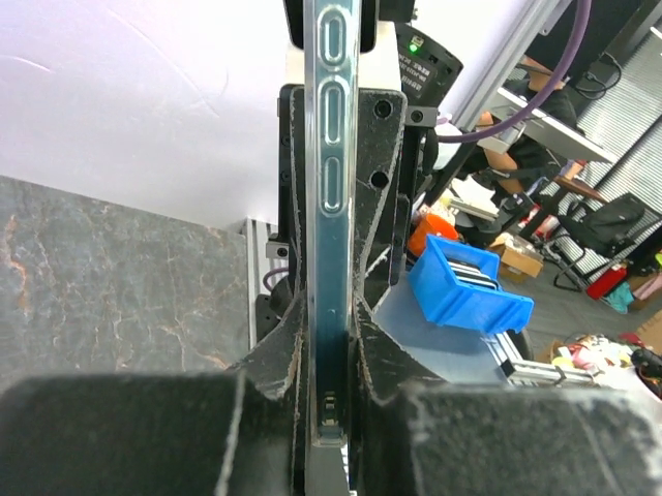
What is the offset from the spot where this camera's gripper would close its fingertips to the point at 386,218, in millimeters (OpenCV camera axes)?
(27, -34, 57)

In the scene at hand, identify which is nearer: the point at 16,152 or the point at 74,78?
the point at 74,78

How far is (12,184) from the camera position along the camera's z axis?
1.968 ft

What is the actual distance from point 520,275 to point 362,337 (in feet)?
11.30

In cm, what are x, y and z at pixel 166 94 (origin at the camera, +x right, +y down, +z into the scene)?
(-26.6, -24.1, 62.5)

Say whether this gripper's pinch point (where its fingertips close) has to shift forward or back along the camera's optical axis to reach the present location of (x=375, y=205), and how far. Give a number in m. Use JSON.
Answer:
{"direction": "forward", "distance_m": 0.028}

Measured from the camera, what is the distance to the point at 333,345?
102 millimetres

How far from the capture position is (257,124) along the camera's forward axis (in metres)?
0.68

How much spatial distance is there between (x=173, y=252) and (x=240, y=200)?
0.18 m

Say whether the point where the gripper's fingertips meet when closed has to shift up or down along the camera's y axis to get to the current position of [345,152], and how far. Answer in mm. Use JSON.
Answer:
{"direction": "up", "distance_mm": 39}

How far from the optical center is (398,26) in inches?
9.51

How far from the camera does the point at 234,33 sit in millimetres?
590

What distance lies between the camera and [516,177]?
1.50 metres

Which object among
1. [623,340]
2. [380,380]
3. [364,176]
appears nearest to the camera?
[380,380]

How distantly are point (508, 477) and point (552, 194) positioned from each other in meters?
4.10

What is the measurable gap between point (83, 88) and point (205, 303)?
0.37m

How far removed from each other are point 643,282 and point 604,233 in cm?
72.7

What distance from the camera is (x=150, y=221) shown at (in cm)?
67.2

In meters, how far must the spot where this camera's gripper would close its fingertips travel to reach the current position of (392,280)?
0.08

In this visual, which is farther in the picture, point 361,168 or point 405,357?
point 361,168

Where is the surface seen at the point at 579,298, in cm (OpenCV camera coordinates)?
(217.7, 43.9, 360.7)

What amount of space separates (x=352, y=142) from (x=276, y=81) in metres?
0.62

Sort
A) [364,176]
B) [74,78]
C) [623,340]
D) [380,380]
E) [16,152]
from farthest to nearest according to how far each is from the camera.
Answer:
1. [623,340]
2. [16,152]
3. [74,78]
4. [364,176]
5. [380,380]

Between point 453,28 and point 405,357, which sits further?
point 453,28

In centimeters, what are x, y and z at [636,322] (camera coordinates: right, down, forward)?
(281.3, 69.2, 376.4)

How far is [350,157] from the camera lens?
0.280 ft

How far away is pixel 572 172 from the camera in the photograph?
11.354ft
